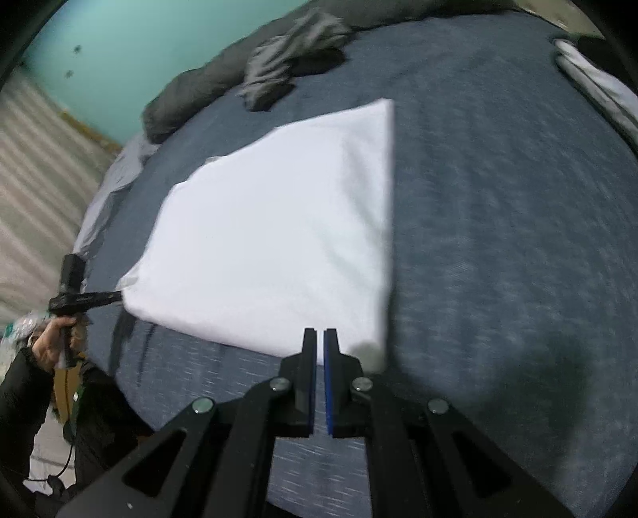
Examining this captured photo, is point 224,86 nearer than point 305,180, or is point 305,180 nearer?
point 305,180

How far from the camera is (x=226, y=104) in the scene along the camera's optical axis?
0.70 m

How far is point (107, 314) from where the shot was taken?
1.592 ft

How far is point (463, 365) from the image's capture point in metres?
0.13

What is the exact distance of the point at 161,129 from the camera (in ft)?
3.04

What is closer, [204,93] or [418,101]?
[418,101]

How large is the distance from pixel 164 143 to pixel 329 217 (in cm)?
129.7

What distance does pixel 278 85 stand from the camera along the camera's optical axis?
1.603 ft

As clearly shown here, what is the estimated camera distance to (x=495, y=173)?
0.549ft

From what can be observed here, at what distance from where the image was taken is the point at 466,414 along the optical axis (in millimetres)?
116

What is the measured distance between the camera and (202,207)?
1.190ft

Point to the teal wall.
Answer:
(139,48)

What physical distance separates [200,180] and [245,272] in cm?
28.9

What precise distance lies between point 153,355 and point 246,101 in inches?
25.36

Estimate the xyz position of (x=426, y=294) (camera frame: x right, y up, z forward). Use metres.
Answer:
(0.077, -0.015, 0.163)

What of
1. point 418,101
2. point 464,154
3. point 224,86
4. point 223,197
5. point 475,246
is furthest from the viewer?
point 224,86

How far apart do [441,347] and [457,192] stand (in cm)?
13.1

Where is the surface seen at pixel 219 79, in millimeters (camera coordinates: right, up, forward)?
(-409, 815, 729)

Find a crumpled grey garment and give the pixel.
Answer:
[286, 63]
